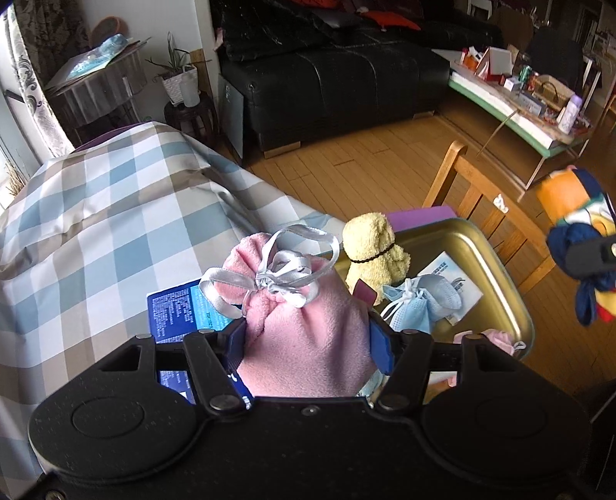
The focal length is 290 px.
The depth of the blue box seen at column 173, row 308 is 9.9 in.
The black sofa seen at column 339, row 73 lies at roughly 34.2 in from the camera.
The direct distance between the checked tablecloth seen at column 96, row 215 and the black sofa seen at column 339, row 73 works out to 34.4 in.
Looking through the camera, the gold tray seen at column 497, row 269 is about 12.1 in away.
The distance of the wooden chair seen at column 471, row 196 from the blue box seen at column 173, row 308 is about 16.1 in.
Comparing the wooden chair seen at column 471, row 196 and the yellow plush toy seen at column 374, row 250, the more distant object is the wooden chair.
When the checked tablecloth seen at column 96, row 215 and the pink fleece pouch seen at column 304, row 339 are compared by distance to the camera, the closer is the pink fleece pouch.
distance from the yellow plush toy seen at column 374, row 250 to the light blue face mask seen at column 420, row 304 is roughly 2.8 in
